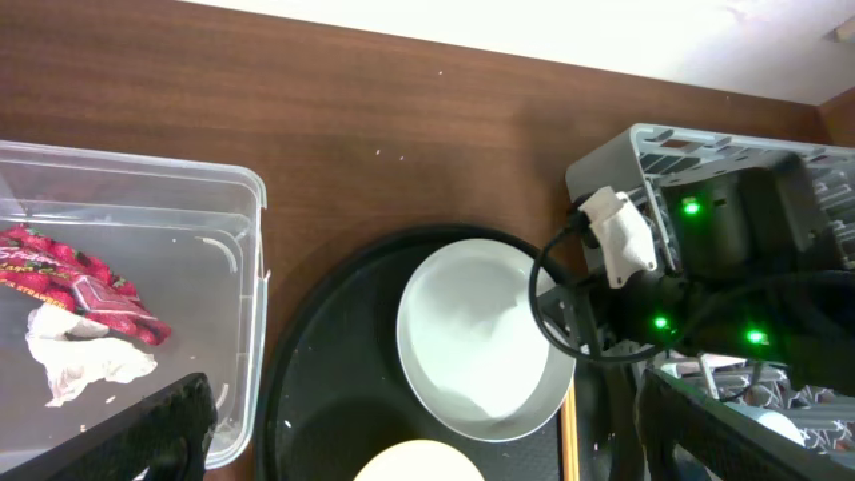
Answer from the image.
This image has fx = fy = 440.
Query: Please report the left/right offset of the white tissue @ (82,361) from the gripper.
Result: left: 0.232 metres
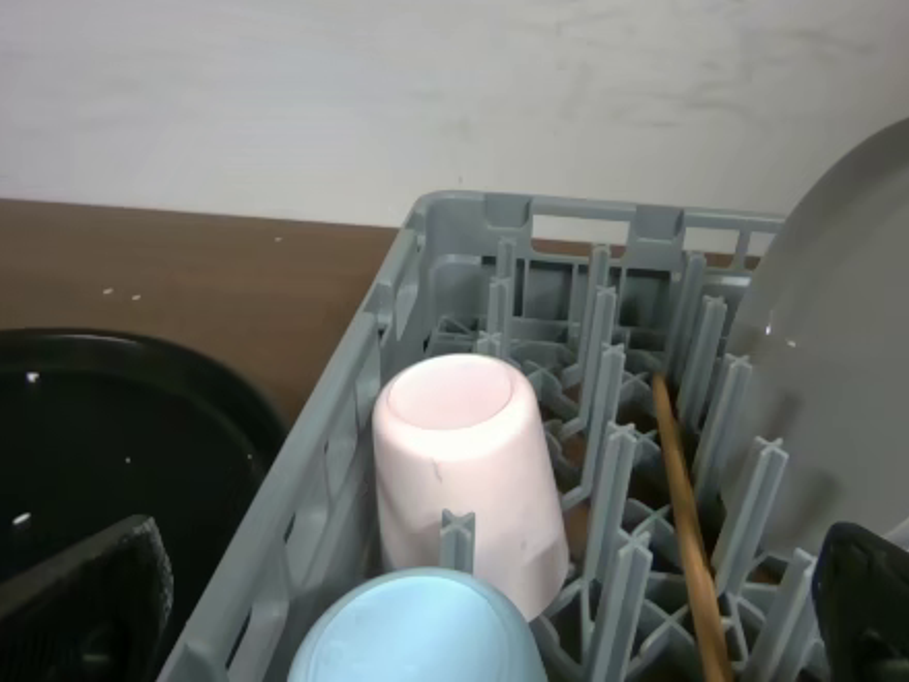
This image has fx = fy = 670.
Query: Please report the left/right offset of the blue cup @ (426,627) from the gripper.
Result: left: 0.013 metres
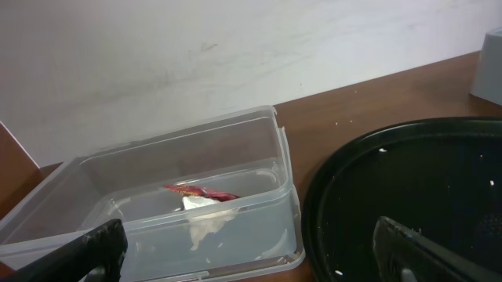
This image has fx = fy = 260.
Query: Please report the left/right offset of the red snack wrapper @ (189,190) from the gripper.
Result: left: 0.084 metres
